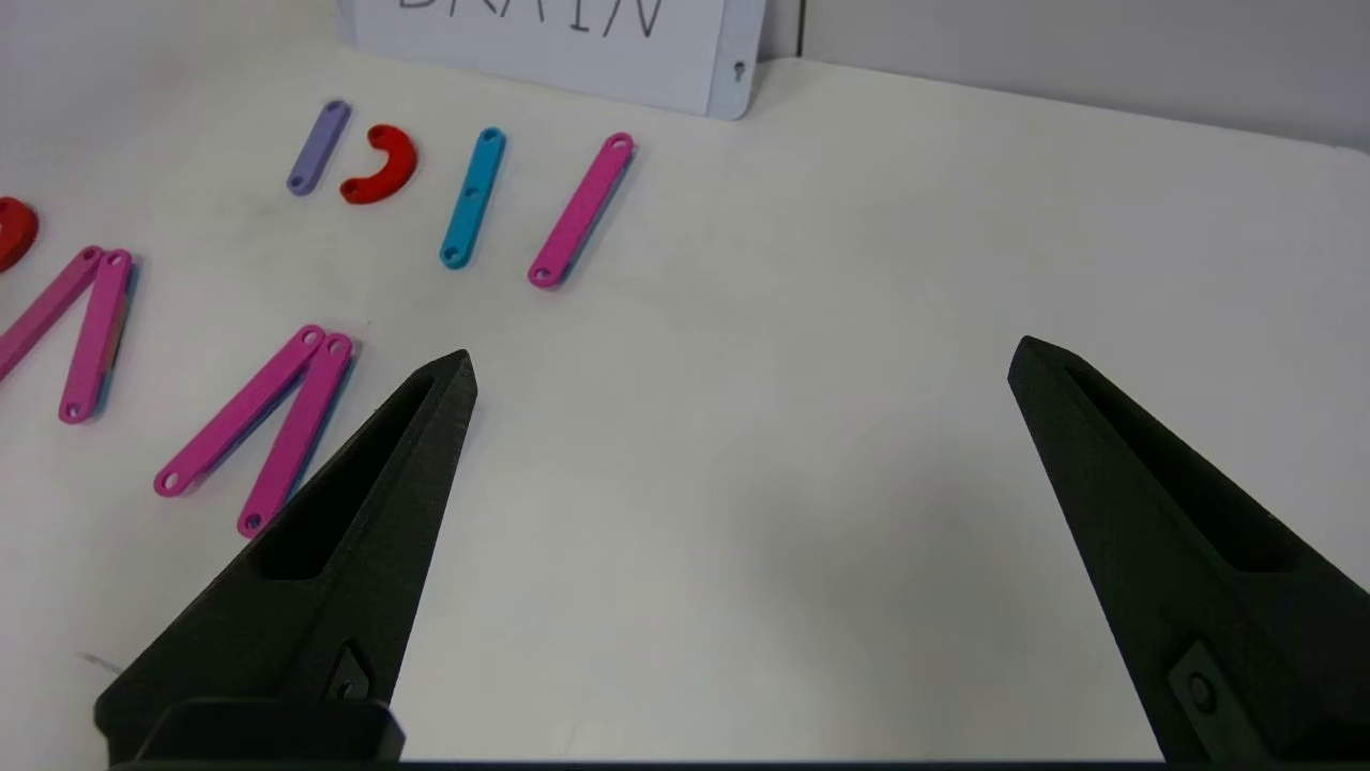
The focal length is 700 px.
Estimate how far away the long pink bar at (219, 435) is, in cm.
39.7
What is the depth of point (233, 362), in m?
0.443
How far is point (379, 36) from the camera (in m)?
0.540
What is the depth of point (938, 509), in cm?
36.6
